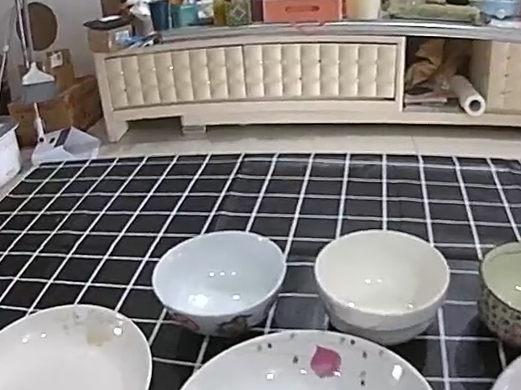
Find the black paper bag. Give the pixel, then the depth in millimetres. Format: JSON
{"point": null, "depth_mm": null}
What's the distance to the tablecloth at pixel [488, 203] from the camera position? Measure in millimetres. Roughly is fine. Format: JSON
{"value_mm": 589}
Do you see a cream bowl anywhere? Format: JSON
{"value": true}
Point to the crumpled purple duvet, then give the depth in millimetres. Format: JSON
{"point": null, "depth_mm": null}
